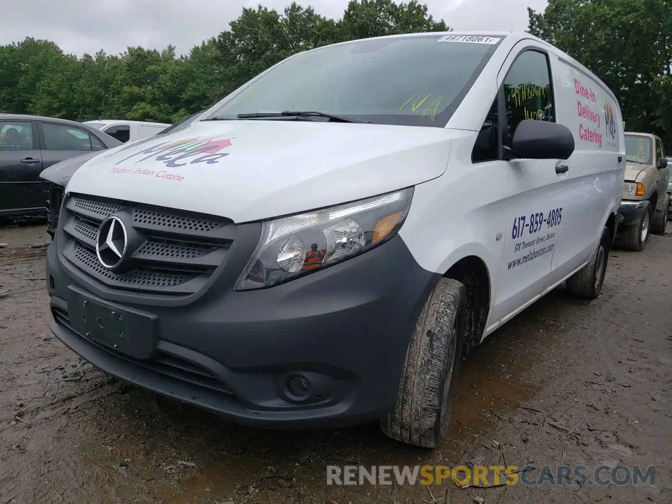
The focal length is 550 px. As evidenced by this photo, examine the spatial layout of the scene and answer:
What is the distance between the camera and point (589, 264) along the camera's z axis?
4520 millimetres

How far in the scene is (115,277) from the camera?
193 centimetres

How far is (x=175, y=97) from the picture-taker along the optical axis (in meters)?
46.2

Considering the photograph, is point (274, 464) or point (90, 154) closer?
point (274, 464)

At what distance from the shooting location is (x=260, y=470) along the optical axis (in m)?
2.12

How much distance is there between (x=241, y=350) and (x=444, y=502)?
3.20ft

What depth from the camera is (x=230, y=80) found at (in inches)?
1574

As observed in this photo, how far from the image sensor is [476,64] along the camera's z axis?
2.61m

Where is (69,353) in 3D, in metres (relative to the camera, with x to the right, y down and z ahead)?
(-1.54, 0.59, 3.16)

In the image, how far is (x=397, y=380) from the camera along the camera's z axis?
1.92 m

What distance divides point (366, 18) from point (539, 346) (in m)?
35.4

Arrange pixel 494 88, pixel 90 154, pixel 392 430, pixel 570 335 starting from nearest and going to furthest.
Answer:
pixel 392 430
pixel 494 88
pixel 570 335
pixel 90 154

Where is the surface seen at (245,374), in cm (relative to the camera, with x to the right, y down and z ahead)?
(-29, 39, 175)

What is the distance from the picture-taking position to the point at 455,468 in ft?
7.22

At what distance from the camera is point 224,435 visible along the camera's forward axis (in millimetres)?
2354

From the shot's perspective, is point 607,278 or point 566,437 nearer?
point 566,437

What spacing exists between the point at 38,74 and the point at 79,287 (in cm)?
7359

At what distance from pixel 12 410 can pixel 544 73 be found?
3.30 meters

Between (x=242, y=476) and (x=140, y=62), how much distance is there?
182 ft

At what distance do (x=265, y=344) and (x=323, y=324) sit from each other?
19cm

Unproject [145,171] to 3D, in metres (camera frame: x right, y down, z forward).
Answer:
(-0.71, -0.30, 2.05)

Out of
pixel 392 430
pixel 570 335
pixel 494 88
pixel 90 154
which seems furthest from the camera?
pixel 90 154
